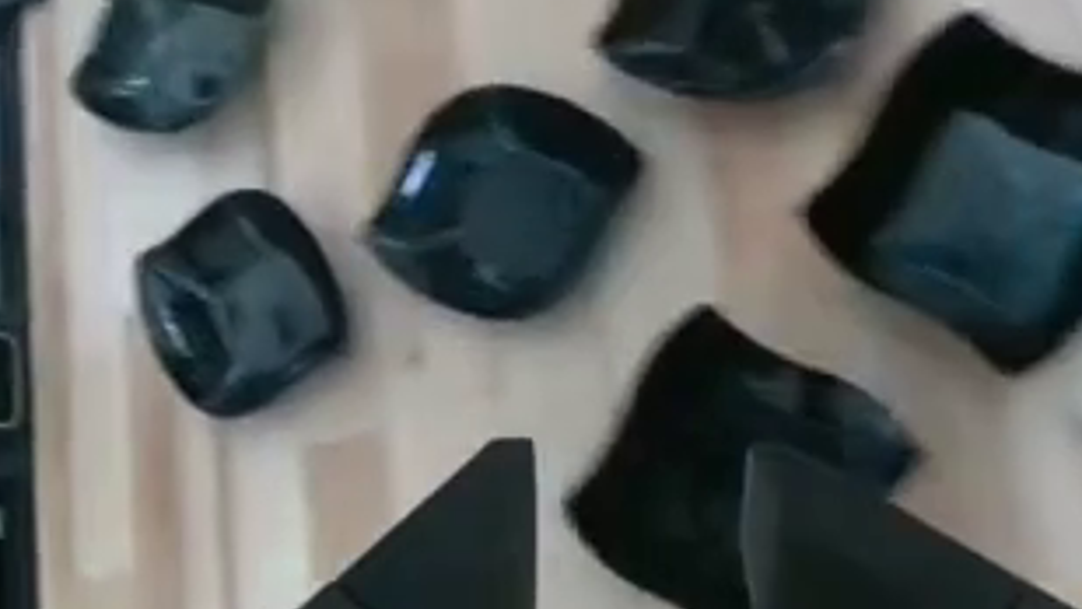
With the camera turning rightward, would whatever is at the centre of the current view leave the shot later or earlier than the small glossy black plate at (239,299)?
Later.
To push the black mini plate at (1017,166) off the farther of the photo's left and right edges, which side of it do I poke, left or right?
Right.
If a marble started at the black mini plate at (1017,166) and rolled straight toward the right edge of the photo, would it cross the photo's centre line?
No.
